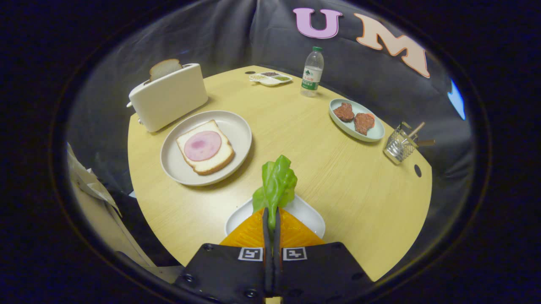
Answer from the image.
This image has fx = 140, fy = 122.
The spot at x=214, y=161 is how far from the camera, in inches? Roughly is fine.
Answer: 9 in.
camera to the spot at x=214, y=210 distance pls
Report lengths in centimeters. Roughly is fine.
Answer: 21 cm.
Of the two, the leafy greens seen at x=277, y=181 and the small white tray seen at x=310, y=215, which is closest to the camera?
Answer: The leafy greens.
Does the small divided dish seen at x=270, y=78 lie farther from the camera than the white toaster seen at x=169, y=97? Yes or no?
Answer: Yes.
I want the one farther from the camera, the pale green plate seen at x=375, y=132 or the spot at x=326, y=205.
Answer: The pale green plate seen at x=375, y=132.
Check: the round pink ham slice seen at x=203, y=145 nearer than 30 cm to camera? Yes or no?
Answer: Yes.
